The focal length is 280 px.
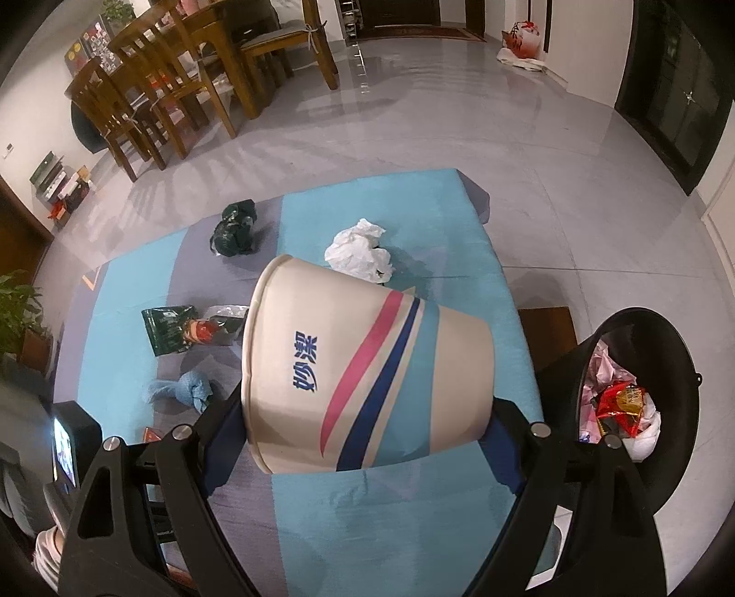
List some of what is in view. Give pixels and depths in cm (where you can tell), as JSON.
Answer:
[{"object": "dark green crumpled bag", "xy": [234, 228], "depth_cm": 29.4}, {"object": "beige paper cup", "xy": [368, 358], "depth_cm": 8.8}, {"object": "black bin", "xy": [643, 413]}]

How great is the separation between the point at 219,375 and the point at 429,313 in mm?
249

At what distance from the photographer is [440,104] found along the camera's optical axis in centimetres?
102.6

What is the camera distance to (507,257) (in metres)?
0.626

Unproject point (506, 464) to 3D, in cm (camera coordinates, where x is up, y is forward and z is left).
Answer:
(-5.0, 6.8, -4.3)

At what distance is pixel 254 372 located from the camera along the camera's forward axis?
0.089 meters

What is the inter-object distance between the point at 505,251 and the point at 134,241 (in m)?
1.419

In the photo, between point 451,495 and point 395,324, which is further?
point 451,495

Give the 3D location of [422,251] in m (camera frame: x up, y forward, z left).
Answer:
(0.051, 0.290, -0.060)

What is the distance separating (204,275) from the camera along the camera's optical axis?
321 millimetres

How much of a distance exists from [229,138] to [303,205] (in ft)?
4.097

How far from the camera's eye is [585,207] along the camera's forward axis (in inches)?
26.18

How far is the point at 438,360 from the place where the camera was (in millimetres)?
86

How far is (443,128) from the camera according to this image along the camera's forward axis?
91.7cm

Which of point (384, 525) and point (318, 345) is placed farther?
point (384, 525)

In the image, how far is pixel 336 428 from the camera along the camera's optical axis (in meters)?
0.086

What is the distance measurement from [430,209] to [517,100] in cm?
135.9

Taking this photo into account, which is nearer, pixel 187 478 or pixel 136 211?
pixel 187 478
